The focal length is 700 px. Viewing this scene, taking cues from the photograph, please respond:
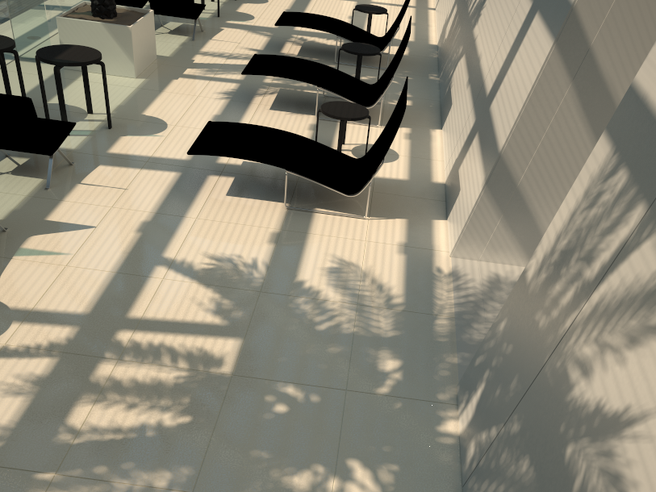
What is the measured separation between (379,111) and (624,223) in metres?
7.03

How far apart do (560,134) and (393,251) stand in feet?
5.73

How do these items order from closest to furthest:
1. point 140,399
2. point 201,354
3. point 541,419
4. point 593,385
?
1. point 593,385
2. point 541,419
3. point 140,399
4. point 201,354

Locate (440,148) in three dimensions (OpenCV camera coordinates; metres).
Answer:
(1.41, -1.18, 9.22)

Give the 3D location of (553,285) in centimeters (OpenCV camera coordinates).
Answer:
(127, 22, 397)

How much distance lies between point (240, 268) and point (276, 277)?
34 centimetres

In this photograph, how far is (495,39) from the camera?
27.1ft

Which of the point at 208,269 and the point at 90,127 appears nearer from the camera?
the point at 208,269

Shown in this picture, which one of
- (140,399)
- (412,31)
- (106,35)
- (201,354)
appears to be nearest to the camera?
(140,399)

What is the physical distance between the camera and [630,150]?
12.0ft

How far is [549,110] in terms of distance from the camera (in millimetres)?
6084

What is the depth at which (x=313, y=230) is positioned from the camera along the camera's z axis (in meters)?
7.01

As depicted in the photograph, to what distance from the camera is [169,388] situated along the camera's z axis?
4778 millimetres

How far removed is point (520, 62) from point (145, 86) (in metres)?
5.42

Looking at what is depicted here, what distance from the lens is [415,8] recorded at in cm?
1607

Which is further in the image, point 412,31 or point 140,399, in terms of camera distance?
point 412,31

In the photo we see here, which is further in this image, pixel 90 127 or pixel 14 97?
pixel 90 127

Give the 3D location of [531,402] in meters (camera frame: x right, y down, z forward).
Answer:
(1.09, 0.82, 3.65)

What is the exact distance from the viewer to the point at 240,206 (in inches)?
288

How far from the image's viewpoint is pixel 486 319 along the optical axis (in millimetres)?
5890

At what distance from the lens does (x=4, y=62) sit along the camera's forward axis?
352 inches

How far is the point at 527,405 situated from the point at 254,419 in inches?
71.7

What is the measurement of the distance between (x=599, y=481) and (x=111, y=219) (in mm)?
5300
